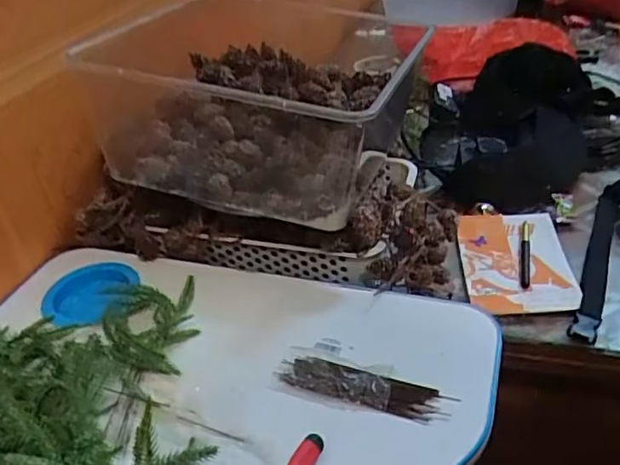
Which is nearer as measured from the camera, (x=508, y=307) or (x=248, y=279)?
(x=248, y=279)

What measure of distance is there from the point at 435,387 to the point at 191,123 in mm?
378

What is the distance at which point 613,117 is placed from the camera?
0.927 meters

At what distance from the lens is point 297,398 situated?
491 mm

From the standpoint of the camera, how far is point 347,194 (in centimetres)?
54.4

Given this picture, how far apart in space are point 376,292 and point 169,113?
299 mm

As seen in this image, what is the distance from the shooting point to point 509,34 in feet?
3.619

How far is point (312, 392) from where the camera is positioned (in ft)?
1.603

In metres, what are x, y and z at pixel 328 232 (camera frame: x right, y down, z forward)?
(0.018, 0.000, 0.589)

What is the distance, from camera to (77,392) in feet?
1.546

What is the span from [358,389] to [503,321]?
263 millimetres

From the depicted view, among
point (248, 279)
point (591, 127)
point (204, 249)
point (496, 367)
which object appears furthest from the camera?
point (591, 127)

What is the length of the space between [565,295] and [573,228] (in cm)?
13.3

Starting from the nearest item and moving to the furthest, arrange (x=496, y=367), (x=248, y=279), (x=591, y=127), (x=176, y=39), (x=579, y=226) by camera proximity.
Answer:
(x=496, y=367) → (x=248, y=279) → (x=579, y=226) → (x=591, y=127) → (x=176, y=39)

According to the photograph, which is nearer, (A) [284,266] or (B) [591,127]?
(A) [284,266]

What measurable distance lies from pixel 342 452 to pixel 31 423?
216mm

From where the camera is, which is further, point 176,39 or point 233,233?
point 176,39

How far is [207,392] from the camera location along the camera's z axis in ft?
1.657

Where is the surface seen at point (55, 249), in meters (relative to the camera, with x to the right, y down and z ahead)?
(-0.282, 0.019, 0.692)

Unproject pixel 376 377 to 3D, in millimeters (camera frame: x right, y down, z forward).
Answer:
(53, 117, 488)

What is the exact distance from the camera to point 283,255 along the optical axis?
655 mm

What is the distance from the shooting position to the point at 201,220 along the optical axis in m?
0.673

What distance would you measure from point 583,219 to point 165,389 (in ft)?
1.888
